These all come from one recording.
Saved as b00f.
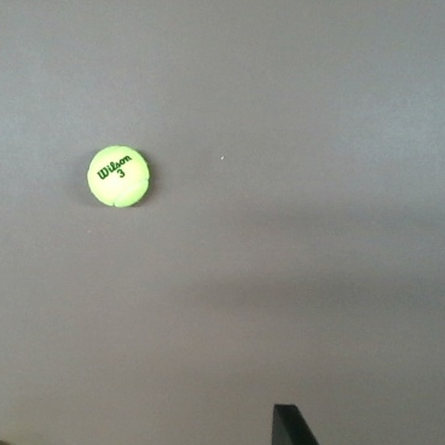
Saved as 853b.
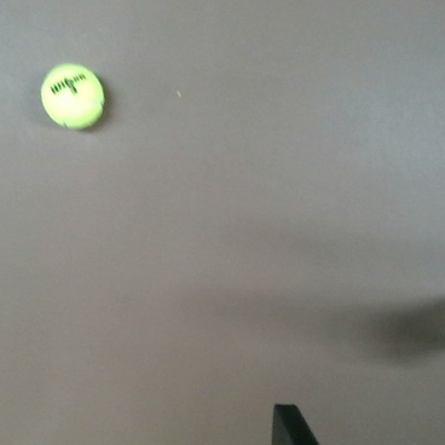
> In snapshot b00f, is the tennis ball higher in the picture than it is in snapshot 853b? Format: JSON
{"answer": "no"}
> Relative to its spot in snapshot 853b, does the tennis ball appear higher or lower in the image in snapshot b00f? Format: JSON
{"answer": "lower"}
